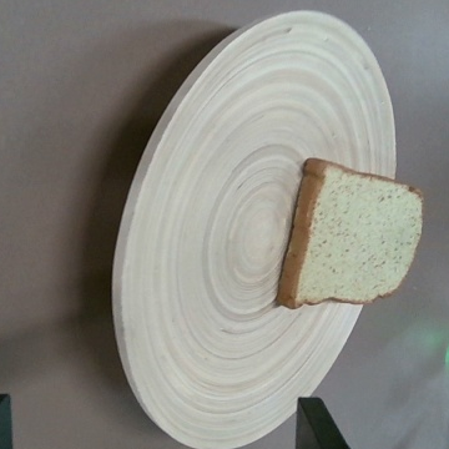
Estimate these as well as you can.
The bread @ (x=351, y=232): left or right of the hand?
Right for the bread @ (x=351, y=232).
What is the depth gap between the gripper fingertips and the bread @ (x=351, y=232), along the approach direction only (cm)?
22.9 cm.
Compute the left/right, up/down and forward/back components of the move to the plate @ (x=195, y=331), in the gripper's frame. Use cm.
The gripper should go 1.6 cm to the right, 2.0 cm down and 14.8 cm forward.
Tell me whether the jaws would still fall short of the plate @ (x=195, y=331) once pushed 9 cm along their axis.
Yes.
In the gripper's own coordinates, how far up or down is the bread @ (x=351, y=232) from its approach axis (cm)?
It's 3.5 cm up.
